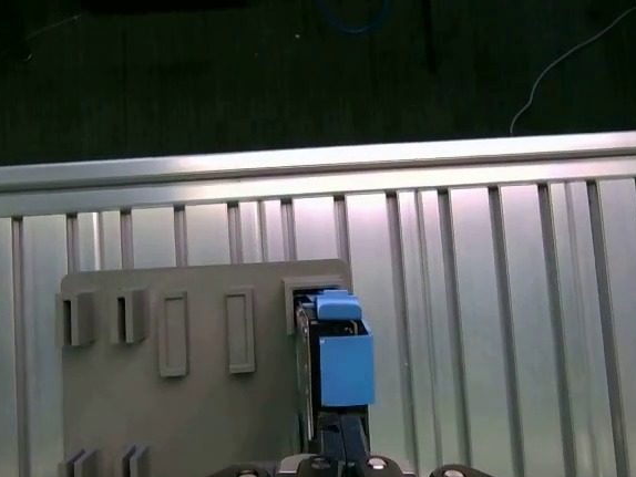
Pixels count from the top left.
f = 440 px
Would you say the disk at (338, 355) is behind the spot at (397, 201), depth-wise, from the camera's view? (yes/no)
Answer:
No.
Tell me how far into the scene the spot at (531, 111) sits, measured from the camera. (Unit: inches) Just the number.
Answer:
46.7
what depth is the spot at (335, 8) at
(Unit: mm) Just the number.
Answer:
1185
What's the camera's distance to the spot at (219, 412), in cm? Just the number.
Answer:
30.7
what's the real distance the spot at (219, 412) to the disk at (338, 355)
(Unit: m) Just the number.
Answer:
0.180
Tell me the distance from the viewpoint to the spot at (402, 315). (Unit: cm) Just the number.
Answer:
33.1
